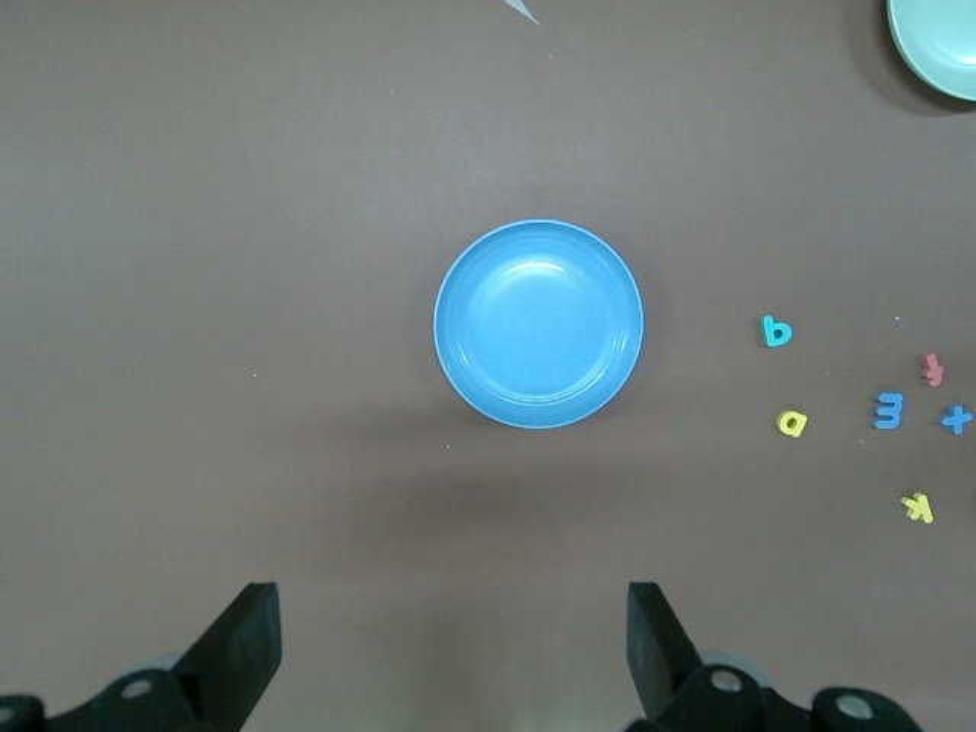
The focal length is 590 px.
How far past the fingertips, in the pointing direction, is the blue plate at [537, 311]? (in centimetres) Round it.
41 cm or so.
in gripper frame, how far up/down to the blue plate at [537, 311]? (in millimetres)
Shift 85 mm up.
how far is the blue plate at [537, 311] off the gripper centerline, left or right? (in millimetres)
About 53 mm right, I think.
